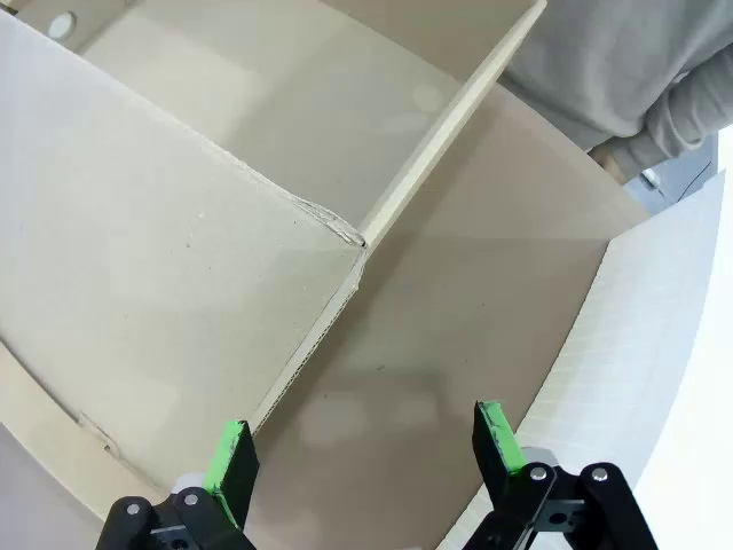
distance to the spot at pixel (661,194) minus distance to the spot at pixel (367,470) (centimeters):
116.1
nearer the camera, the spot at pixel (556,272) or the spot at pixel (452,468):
spot at pixel (452,468)
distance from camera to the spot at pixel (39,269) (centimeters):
18.9
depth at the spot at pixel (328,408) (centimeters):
25.3
